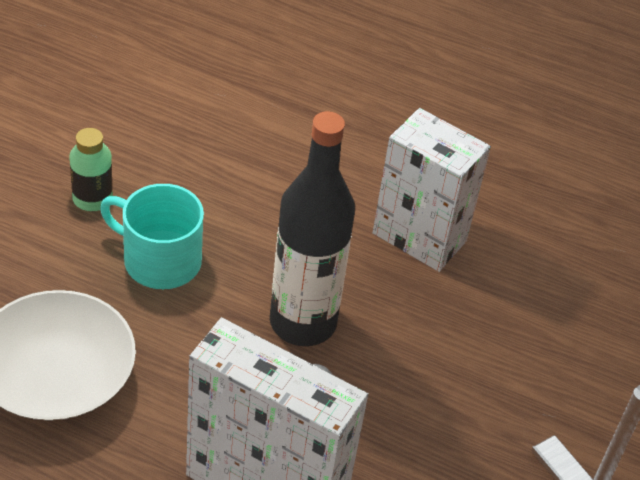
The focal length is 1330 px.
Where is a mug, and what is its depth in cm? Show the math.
Pixel: (163, 223)
Edge pixels: (145, 187), (173, 287)
Apparent size = sqrt((173 - 145)**2 + (287 - 187)**2) = 104 px
True size ~ 11.6 cm
Distance = focal length * true size / apparent size = 1330 * 11.6 / 104 = 148.3 cm
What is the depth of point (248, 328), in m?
1.471
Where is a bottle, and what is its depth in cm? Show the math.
Pixel: (313, 242)
Edge pixels: (279, 223), (351, 234)
Apparent size = sqrt((351 - 279)**2 + (234 - 223)**2) = 73 px
True size ~ 7.4 cm
Distance = focal length * true size / apparent size = 1330 * 7.4 / 73 = 134.8 cm
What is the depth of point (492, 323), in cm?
150.6
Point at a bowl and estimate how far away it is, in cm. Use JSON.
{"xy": [62, 354], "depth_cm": 142.0}
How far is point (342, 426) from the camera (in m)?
1.155
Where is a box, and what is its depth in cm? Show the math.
Pixel: (429, 188)
Edge pixels: (382, 177), (476, 201)
Apparent size = sqrt((476 - 382)**2 + (201 - 177)**2) = 97 px
True size ~ 11.1 cm
Distance = focal length * true size / apparent size = 1330 * 11.1 / 97 = 152.2 cm
